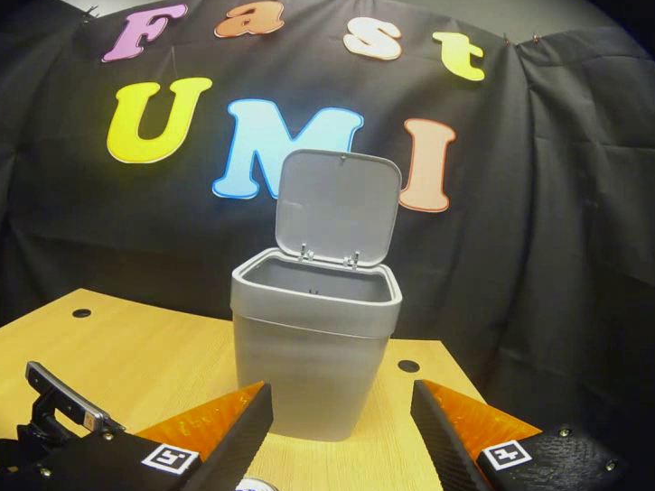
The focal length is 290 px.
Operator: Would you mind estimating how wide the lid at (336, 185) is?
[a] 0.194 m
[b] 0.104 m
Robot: a
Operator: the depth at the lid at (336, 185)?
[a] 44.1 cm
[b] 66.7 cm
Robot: a
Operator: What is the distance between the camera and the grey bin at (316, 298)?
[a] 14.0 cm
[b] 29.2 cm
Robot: b
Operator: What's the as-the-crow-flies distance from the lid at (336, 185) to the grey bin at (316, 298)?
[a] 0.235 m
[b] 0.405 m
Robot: a
